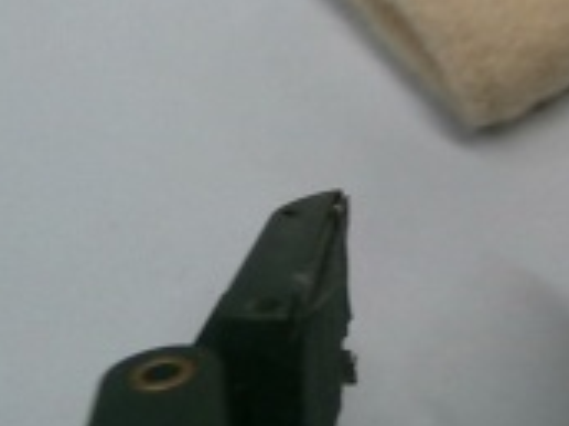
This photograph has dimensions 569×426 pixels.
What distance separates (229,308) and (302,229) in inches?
0.75

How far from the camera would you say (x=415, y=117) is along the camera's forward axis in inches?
5.89

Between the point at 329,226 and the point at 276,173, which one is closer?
the point at 329,226

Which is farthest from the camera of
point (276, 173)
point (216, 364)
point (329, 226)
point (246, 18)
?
point (246, 18)

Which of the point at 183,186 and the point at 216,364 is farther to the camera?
the point at 183,186

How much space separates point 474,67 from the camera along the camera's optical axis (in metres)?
0.133

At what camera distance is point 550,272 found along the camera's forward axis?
0.404 feet

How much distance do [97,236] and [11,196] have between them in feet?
0.080

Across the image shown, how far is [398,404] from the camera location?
0.388 ft

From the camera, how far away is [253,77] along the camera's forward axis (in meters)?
0.168

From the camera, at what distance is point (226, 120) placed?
0.162 metres

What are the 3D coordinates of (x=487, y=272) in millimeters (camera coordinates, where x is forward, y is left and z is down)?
(127, -37, 11)

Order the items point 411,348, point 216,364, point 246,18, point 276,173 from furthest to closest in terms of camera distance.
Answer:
point 246,18
point 276,173
point 411,348
point 216,364

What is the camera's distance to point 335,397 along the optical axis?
83 millimetres

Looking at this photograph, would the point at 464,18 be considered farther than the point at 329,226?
Yes

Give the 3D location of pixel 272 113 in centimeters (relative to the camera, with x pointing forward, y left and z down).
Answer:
(16.0, 0.2, -2.2)

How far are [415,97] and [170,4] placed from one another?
7.1 centimetres

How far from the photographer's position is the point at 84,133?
0.171m

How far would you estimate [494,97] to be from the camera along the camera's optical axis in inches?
5.26

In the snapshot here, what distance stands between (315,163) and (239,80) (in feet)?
0.103

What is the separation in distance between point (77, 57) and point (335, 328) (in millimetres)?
126

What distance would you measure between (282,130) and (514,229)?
5.5 centimetres

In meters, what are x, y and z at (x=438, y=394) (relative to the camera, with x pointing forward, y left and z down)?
(0.117, -0.026, 0.030)
